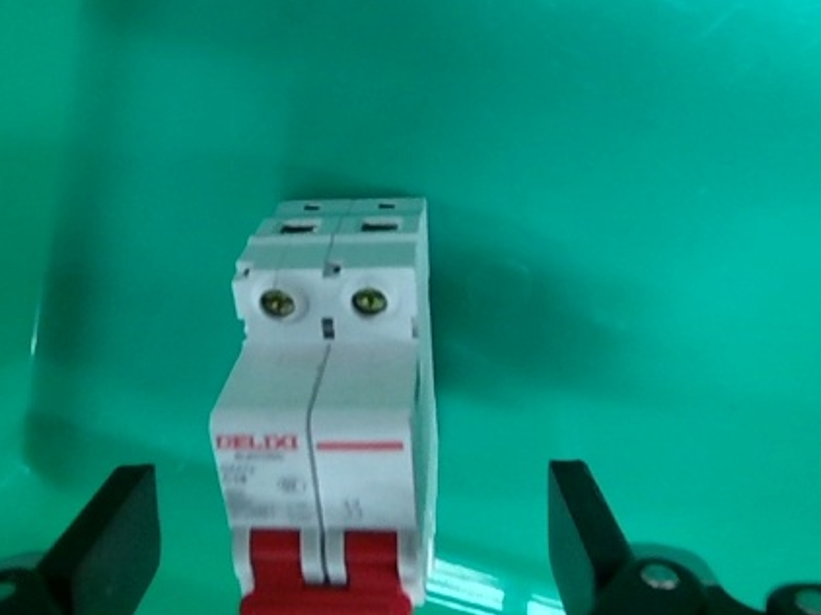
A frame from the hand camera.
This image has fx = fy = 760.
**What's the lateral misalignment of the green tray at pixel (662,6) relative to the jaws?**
Right: 6.6 cm

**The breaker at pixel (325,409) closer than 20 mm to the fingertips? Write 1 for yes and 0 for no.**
0

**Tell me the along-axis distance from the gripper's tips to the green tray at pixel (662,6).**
0.7 cm

